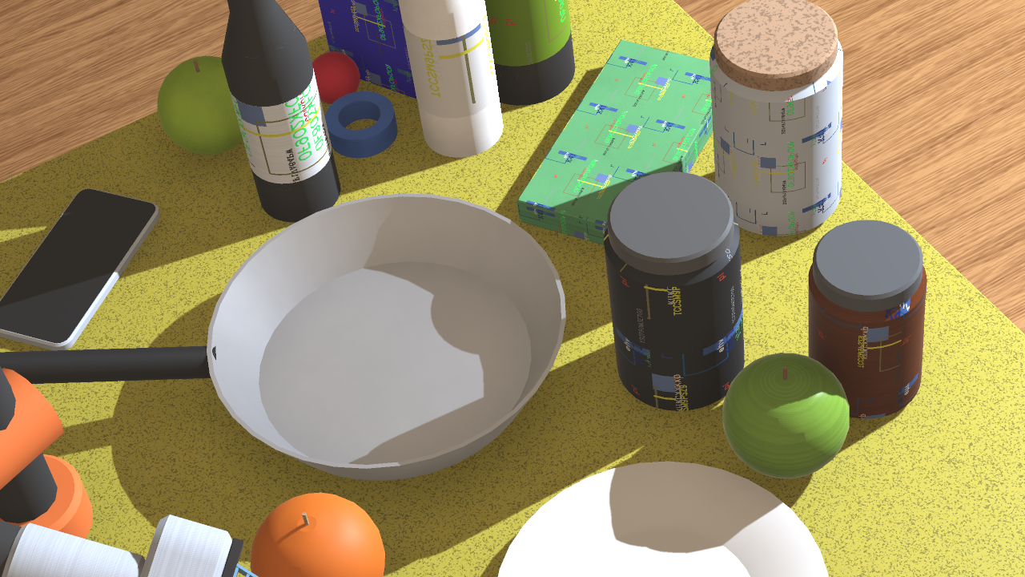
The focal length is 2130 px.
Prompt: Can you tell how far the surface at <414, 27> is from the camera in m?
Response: Roughly 1.49 m

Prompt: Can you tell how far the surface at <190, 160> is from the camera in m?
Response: Roughly 1.60 m

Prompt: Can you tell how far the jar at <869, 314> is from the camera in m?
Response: Roughly 1.30 m

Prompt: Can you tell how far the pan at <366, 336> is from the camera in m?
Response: Roughly 1.46 m

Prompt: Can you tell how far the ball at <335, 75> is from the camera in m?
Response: Roughly 1.60 m

